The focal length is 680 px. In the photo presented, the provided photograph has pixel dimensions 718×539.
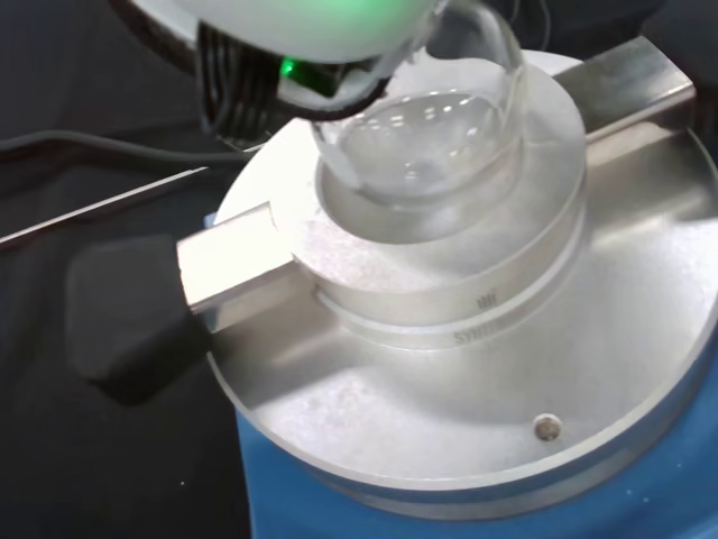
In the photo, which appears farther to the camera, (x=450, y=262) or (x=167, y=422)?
(x=167, y=422)

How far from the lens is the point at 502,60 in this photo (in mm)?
142

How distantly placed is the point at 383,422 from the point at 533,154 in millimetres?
71

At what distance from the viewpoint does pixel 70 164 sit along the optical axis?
39.3cm

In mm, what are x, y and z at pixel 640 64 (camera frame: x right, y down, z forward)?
(68, -51, 170)

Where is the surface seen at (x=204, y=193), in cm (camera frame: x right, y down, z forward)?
(-8.1, -4.0, 35.3)

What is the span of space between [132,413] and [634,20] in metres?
0.30

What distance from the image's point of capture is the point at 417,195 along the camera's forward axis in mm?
151

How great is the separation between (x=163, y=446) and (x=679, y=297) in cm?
20.2

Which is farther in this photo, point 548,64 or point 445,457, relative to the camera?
point 548,64

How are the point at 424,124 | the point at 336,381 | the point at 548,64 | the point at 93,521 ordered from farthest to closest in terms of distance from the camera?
1. the point at 93,521
2. the point at 548,64
3. the point at 336,381
4. the point at 424,124

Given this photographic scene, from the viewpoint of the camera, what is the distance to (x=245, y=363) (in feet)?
0.58

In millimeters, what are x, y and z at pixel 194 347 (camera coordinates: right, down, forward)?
(-41, 19, 168)

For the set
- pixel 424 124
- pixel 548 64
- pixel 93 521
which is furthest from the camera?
pixel 93 521

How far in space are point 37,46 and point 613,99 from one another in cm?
43.3

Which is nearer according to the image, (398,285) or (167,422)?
(398,285)

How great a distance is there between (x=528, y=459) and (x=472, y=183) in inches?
2.37

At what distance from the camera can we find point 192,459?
0.884 ft

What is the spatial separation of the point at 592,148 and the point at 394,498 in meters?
0.10

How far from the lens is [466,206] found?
15.2 centimetres

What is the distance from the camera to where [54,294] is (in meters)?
0.34

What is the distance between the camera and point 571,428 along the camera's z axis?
0.15 m

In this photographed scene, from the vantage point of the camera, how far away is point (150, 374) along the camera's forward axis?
0.538ft
